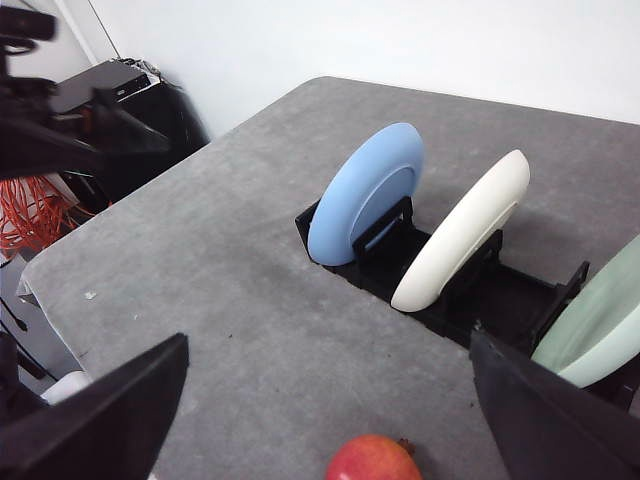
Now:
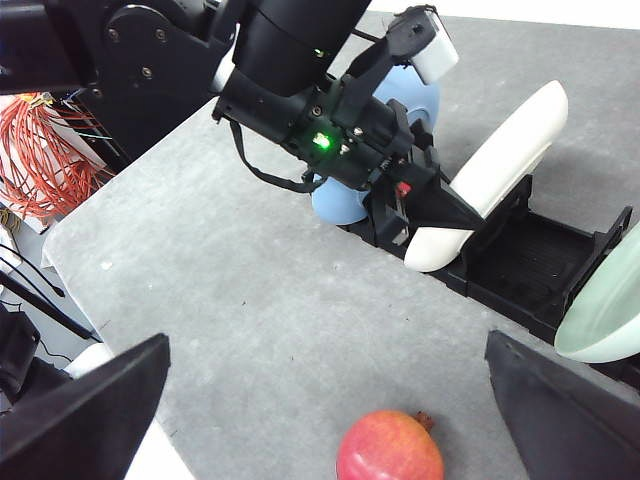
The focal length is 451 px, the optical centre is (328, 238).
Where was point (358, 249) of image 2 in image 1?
[343, 290]
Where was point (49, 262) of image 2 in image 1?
[27, 290]
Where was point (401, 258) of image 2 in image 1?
[385, 299]
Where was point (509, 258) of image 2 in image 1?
[482, 304]
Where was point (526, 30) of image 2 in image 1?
[496, 109]
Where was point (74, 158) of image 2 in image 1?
[48, 192]
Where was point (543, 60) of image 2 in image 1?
[511, 135]
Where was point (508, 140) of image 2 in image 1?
[488, 195]
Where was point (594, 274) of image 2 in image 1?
[557, 320]
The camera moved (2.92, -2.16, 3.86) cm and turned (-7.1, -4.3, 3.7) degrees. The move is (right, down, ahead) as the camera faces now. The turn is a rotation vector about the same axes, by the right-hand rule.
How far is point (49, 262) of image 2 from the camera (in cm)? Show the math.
Match in image 1: (27, 290)
Lens distortion: small
With the camera's turn undone = (27, 290) rotated by (7.1, 4.3, -3.7) degrees = (78, 250)
Parallax in x = 78 − 49 = 29 px
Pixels from centre = 78 − 328 = -250 px
Depth = (focal length × move right − pixels from centre × move ahead) / parallax = (451 × 2.92 − (-250) × 3.86) / 29 = (1316.92 − (-965)) / 29 = 2281.92 / 29 = 78.7 cm
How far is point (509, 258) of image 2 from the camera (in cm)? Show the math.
Match in image 1: (482, 304)
Lens distortion: small
With the camera's turn undone = (482, 304) rotated by (7.1, 4.3, -3.7) degrees = (522, 237)
Parallax in y = 237 − 258 = -21 px
Pixels from centre = 237 − 238 = -1 px
Depth = (focal length × move down − pixels from centre × move ahead) / parallax = (451 × (-2.16) − (-1) × 3.86) / (-21) = (-974.16 − (-3.86)) / (-21) = -970.3 / (-21) = 46.2 cm
